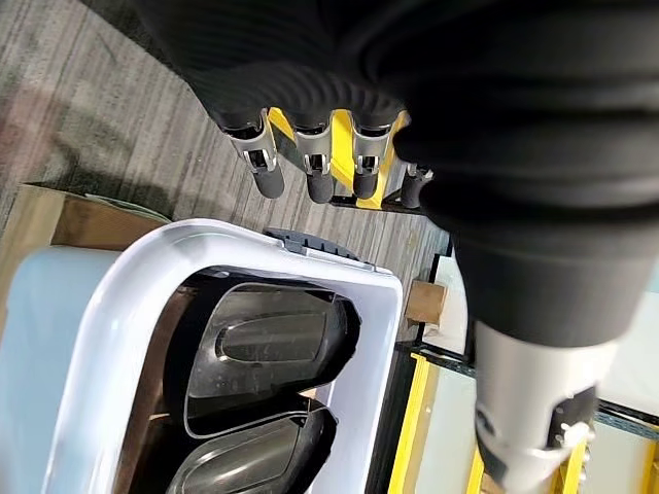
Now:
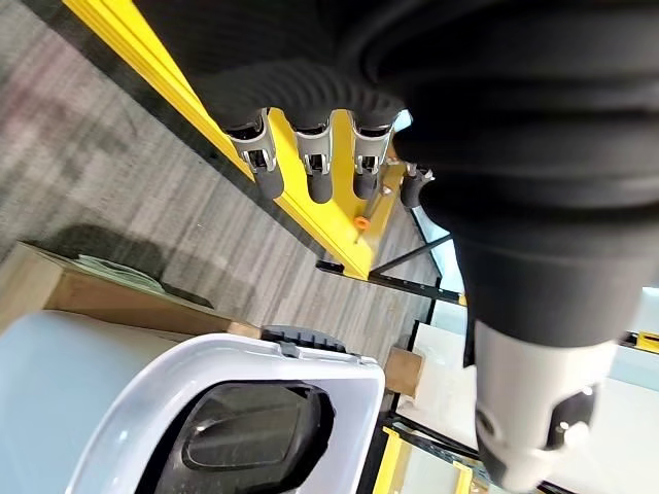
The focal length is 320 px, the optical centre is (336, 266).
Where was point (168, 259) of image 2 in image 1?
[175, 198]
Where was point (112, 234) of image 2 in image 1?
[114, 173]
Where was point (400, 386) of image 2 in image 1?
[423, 315]
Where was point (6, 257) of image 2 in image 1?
[15, 200]
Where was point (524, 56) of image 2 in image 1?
on the gripper
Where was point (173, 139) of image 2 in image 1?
[155, 64]
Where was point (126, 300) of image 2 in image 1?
[136, 227]
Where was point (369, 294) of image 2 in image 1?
[385, 229]
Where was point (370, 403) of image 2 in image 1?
[391, 312]
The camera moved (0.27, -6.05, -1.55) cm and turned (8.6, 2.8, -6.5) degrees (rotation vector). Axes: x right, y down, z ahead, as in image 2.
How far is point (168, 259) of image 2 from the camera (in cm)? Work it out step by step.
Same point in image 1: (175, 198)
Lens distortion: small
Without the rotation = (175, 198) rotated by (-8.6, -2.8, 6.5) degrees = (165, 227)
Parallax in y = 227 − 259 = -32 px
Pixels from centre = 227 − 266 = -39 px
Depth = (focal length × move down − pixels from centre × move ahead) ÷ parallax = (320 × (-6.05) − (-39) × (-1.55)) ÷ (-32) = (-1936 − 60.45) ÷ (-32) = -1996.45 ÷ (-32) = 62.4 cm
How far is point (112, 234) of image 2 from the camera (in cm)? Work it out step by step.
Same point in image 1: (114, 173)
Lens distortion: small
Without the rotation = (114, 173) rotated by (-8.6, -2.8, 6.5) degrees = (108, 196)
Parallax in y = 196 − 234 = -38 px
Pixels from centre = 196 − 266 = -70 px
Depth = (focal length × move down − pixels from centre × move ahead) ÷ parallax = (320 × (-6.05) − (-70) × (-1.55)) ÷ (-38) = (-1936 − 108.5) ÷ (-38) = -2044.5 ÷ (-38) = 53.8 cm
